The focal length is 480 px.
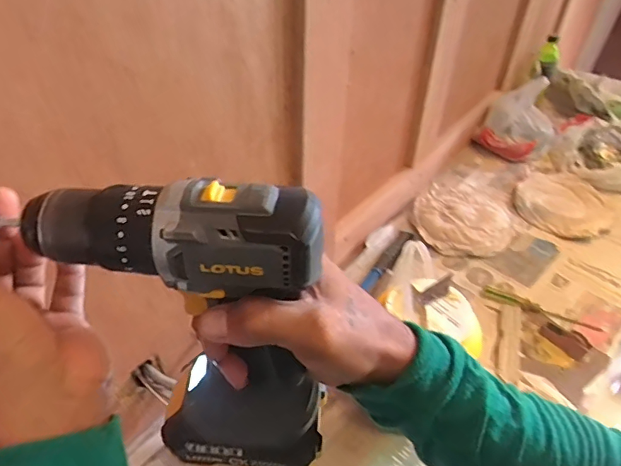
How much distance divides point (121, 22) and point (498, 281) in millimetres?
790

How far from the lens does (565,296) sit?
0.904m

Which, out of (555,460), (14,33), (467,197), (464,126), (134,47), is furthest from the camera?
(464,126)

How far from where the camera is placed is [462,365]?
12.23 inches

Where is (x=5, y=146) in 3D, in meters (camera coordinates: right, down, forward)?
(-0.253, -0.072, 0.390)

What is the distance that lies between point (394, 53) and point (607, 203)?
576 mm

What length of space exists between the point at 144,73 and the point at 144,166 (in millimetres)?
97

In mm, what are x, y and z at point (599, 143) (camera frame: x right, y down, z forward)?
(649, -202, 1119)

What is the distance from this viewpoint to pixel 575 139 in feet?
3.803

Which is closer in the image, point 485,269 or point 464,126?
point 485,269

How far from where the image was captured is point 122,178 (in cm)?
48.9

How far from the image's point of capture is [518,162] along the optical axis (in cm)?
120.1

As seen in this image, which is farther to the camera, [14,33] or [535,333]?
[535,333]

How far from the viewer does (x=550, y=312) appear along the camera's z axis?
0.880 meters

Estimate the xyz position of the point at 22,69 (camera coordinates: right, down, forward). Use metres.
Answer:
(-0.230, -0.131, 0.374)

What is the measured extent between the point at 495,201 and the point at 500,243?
12.1 centimetres

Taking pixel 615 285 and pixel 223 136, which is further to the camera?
pixel 615 285

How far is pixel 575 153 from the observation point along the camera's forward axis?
1137mm

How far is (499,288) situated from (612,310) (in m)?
0.181

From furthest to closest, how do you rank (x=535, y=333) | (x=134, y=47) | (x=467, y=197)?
(x=467, y=197) > (x=535, y=333) > (x=134, y=47)

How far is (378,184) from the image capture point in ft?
3.347

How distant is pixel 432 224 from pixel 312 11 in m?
0.566

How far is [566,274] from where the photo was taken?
94.1 centimetres
